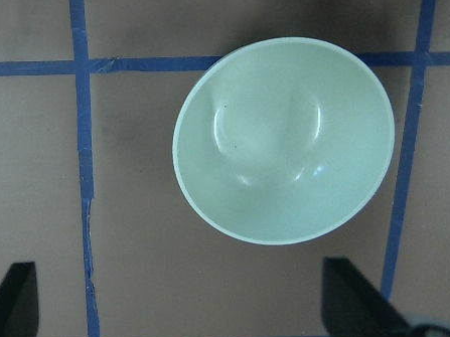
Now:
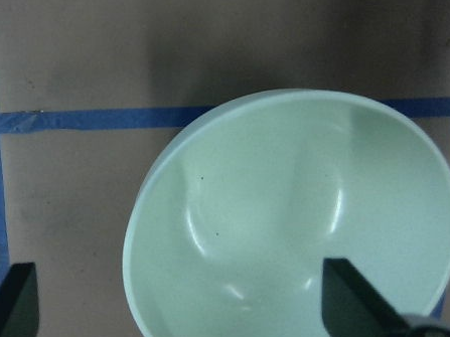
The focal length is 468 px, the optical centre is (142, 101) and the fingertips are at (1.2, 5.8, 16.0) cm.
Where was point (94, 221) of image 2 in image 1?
[150, 136]
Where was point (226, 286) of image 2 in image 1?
[240, 181]
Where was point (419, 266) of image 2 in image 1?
[366, 165]
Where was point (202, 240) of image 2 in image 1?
[225, 150]
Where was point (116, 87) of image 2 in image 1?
[167, 42]
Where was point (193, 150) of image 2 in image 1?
[219, 84]
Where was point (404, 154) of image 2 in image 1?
[360, 88]
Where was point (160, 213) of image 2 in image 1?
[196, 128]
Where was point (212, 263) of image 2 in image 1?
[231, 165]
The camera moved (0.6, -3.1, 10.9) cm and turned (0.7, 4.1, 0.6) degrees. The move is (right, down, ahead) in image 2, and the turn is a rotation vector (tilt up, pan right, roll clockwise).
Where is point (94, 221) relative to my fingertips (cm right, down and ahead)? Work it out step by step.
Match in image 1: (150, 136)
Lens distortion: small
Corrected for the turn = (150, 136) rotated by (-0.7, -4.1, -0.6) degrees = (117, 142)
Parallax in y = 142 - 221 = -79 px
Pixels from centre = 142 - 101 = 41 px
Depth = (focal length · move down - pixels from centre · move ahead) / parallax = (468 · (-3.1) - 41 · 10.9) / (-79) = (-1450.8 - 446.9) / (-79) = -1897.7 / (-79) = 24.0 cm
Right of the camera = (x - centre x) · depth / focal length = (94 - 142) · 24.0 / 468 = -2.5 cm
Down from the camera = (y - centre y) · depth / focal length = (221 - 101) · 24.0 / 468 = 6.2 cm
From the fingertips = (right, down, depth) - fingertips = (-2.5, 6.2, 24.0) - (1.2, 5.8, 16.0) = (-3.7, 0.4, 8.0) cm
Between the fingers? no
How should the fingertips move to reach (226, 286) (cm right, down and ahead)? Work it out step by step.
Match in image 1: (240, 181)
Lens distortion: small
Corrected for the turn = (240, 181) rotated by (-0.7, -4.1, -0.6) degrees = (207, 185)
Parallax in y = 185 - 286 = -101 px
Pixels from centre = 185 - 101 = 84 px
Depth = (focal length · move down - pixels from centre · move ahead) / parallax = (468 · (-3.1) - 84 · 10.9) / (-101) = (-1450.8 - 915.6) / (-101) = -2366.4 / (-101) = 23.4 cm
Right of the camera = (x - centre x) · depth / focal length = (226 - 142) · 23.4 / 468 = 4.2 cm
Down from the camera = (y - centre y) · depth / focal length = (286 - 101) · 23.4 / 468 = 9.2 cm
From the fingertips = (right, down, depth) - fingertips = (4.2, 9.2, 23.4) - (1.2, 5.8, 16.0) = (3.0, 3.4, 7.4) cm
Between the fingers? no
